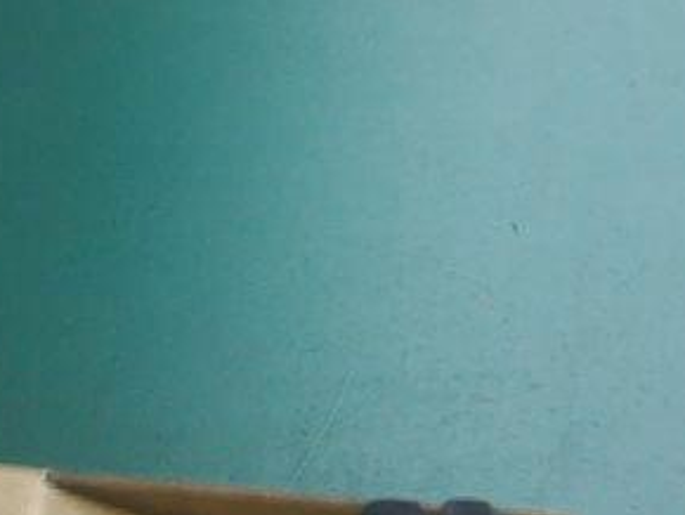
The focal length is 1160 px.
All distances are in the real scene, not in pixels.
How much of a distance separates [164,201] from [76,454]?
0.112 m

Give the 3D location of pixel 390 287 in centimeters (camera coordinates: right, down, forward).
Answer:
(1.9, 1.2, 46.1)

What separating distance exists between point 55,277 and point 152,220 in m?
0.045

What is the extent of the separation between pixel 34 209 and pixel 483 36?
0.679 feet

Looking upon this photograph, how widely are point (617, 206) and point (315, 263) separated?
124 millimetres

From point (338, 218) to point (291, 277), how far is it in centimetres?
3.3

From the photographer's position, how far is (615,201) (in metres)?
0.468

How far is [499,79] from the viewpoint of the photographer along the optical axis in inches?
19.90

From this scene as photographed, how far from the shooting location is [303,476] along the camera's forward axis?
0.428 meters

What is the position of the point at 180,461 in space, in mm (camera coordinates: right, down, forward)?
(-60, 76, 436)

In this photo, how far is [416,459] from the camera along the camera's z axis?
0.425 m

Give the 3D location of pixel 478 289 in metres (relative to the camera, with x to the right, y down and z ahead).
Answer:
(0.053, 0.013, 0.455)

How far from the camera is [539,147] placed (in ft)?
1.592

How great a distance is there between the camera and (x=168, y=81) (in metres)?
0.524

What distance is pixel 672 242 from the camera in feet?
1.497

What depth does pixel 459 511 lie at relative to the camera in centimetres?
11.4

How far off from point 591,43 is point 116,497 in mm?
300

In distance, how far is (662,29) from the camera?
1.671ft
